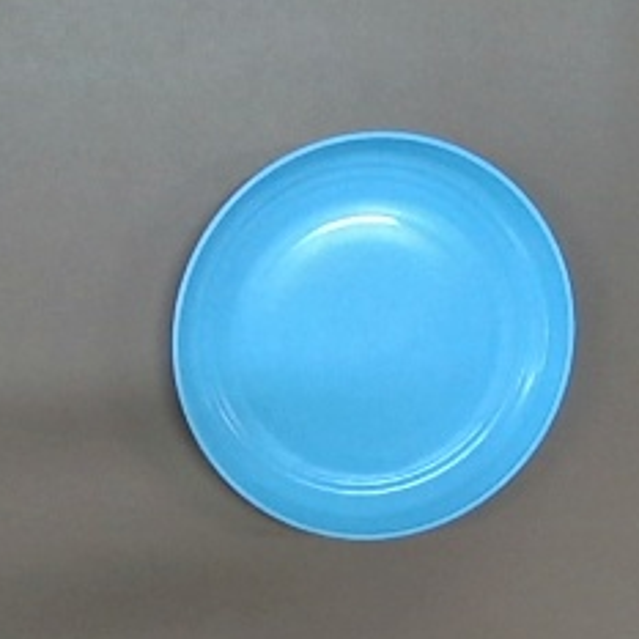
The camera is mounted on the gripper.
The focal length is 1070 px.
Operator: Before the grasp: does the blue plate fit within a 43 centimetres grip aperture?
Robot: yes
